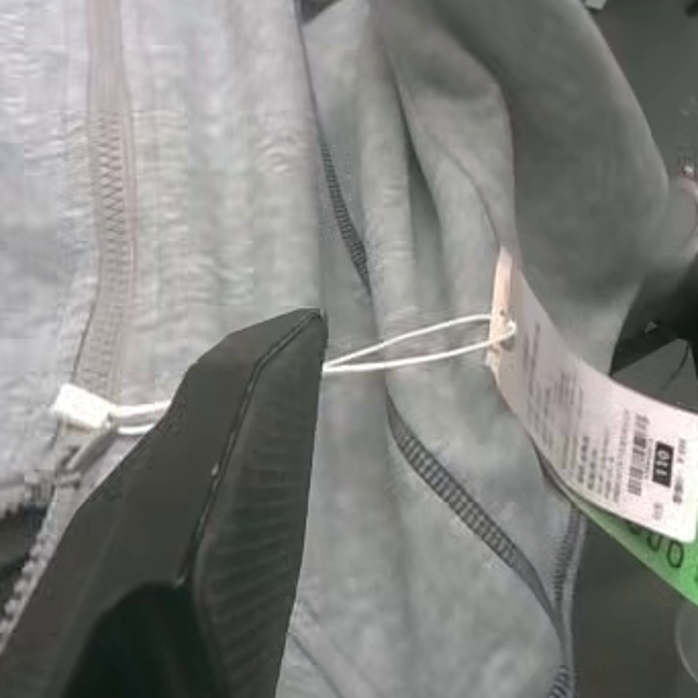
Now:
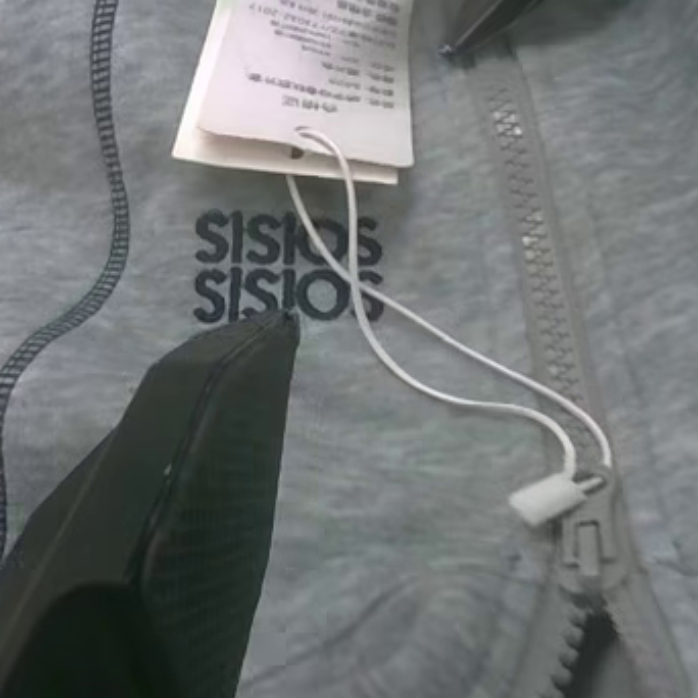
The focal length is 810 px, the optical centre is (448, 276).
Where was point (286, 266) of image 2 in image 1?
out of view
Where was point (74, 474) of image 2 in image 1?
on the gripper
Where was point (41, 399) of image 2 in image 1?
out of view
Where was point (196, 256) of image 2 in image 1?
out of view
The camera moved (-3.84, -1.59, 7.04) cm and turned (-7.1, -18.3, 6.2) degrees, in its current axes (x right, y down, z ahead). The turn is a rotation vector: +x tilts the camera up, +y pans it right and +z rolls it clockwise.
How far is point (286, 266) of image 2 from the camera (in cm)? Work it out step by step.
Match in image 1: out of view, so can't triangulate
Depth ≈ 17.8 cm
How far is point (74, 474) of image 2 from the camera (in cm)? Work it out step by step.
Match in image 1: it moves with the camera, so can't triangulate
Depth ≈ 6.6 cm
